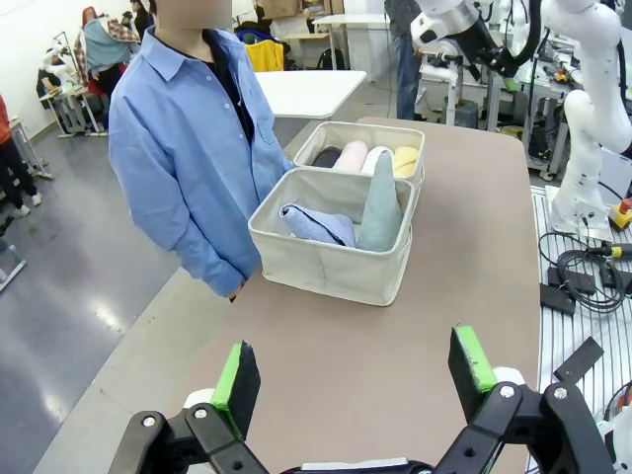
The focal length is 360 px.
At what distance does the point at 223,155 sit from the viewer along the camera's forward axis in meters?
0.747

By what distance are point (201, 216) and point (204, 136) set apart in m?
0.201

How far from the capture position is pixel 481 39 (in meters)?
0.489

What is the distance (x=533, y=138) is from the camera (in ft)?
7.903

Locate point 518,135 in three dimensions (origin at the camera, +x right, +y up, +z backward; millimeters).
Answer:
(1640, 842, -2460)

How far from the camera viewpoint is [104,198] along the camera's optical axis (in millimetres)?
2814

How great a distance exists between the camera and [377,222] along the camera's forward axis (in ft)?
2.153

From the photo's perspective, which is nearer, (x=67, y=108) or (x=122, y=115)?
(x=122, y=115)

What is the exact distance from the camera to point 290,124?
3534 mm

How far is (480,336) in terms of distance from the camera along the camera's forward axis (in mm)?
583

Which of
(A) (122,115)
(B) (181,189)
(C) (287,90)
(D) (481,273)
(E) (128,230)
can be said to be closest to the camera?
(A) (122,115)

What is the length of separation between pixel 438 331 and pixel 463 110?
258.2cm

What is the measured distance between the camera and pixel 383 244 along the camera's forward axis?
66.9 cm

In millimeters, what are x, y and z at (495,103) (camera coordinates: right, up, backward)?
(1344, 1023, -2290)

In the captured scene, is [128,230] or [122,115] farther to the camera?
[128,230]

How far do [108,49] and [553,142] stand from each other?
4179 mm

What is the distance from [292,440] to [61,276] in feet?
8.060

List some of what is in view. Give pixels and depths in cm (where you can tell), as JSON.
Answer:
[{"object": "yellow roll", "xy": [405, 160]}, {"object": "table", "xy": [464, 277], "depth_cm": 68.1}]
